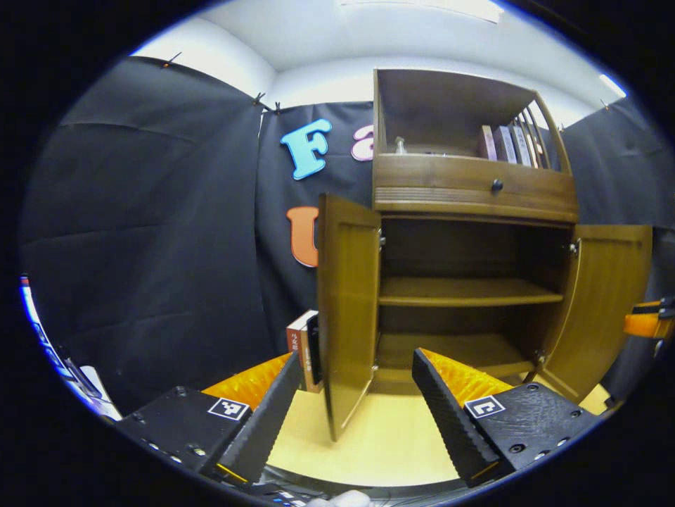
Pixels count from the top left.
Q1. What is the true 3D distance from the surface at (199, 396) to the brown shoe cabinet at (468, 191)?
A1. Roughly 20.7 inches.

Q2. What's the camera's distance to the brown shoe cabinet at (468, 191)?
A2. 15.7 inches.

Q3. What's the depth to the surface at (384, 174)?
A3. Around 17.5 inches.

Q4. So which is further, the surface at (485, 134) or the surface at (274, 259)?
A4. The surface at (274, 259) is farther.

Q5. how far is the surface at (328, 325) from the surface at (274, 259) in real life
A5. About 31.7 inches apart.

